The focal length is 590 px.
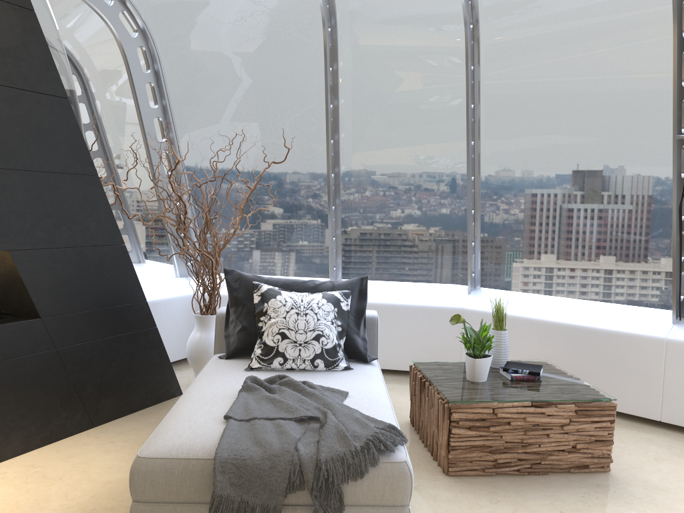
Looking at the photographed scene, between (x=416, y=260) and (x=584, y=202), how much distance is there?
5.14 feet

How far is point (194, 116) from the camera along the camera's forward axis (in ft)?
17.5

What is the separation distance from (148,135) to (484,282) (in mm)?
3266

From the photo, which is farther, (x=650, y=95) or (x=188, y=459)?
(x=650, y=95)

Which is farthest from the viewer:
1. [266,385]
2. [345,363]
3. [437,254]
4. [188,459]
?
[437,254]

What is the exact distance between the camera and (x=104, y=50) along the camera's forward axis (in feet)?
15.6

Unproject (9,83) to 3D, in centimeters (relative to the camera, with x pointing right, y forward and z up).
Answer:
(-177, 314, 92)

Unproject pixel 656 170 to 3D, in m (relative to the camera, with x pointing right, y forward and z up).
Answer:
(2.22, 4.17, 0.60)

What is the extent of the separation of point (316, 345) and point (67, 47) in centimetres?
299

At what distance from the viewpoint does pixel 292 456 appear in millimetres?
2363

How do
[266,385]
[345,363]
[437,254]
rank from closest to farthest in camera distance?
1. [266,385]
2. [345,363]
3. [437,254]

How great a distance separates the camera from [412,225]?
5369mm

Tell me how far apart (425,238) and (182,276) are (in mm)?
2328

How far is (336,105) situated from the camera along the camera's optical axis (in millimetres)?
5062

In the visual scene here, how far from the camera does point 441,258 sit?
17.8 ft

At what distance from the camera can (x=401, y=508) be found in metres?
2.42

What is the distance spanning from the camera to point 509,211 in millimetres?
5009

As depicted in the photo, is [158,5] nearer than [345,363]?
No

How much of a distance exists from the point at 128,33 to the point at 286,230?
214cm

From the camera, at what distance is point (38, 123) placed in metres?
3.31

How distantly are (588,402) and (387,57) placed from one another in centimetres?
308

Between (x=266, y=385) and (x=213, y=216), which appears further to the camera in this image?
(x=213, y=216)

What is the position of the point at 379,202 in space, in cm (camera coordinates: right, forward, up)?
(34, 534, 49)
